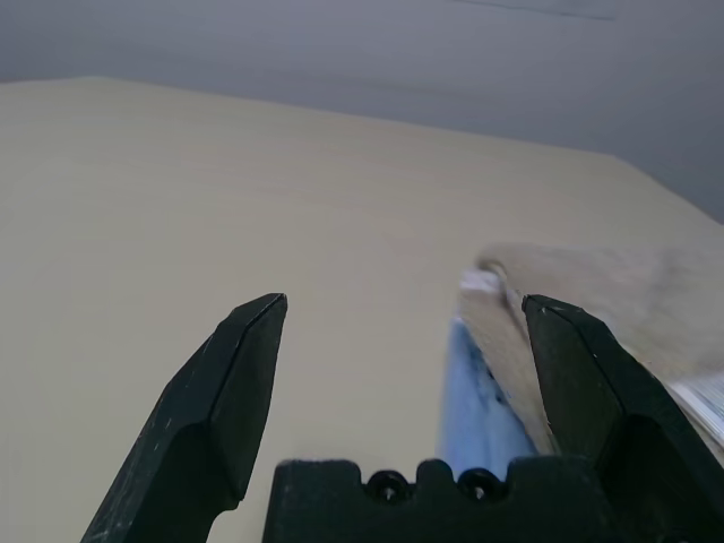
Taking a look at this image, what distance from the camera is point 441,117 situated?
1031mm

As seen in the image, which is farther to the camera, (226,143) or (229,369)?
(226,143)

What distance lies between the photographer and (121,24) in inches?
40.65

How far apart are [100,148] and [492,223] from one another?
1.502 ft

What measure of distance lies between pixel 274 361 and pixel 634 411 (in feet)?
0.260

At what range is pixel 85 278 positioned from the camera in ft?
0.892

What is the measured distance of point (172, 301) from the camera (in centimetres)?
26.1

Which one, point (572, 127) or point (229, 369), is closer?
point (229, 369)

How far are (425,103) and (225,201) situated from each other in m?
0.744

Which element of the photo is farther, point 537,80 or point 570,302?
point 537,80

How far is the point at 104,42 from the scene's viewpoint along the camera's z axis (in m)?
1.060

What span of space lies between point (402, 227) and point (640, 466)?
1.126ft

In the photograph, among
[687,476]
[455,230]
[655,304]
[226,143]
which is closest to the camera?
[687,476]

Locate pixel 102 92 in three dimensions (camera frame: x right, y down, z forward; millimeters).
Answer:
(-503, -362, 865)

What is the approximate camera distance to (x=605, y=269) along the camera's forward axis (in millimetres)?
192

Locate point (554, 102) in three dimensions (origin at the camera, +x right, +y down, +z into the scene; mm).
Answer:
(447, -390, 991)

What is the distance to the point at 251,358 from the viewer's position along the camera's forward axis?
9.8 centimetres

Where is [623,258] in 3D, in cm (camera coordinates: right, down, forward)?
(12.3, -0.8, 20.3)

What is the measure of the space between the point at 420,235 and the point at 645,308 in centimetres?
24.9

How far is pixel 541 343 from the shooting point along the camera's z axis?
0.112 meters

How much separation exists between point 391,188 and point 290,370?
1.110 ft

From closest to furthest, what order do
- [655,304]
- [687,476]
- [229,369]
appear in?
[687,476]
[229,369]
[655,304]

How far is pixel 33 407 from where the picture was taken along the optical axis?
18.1 cm
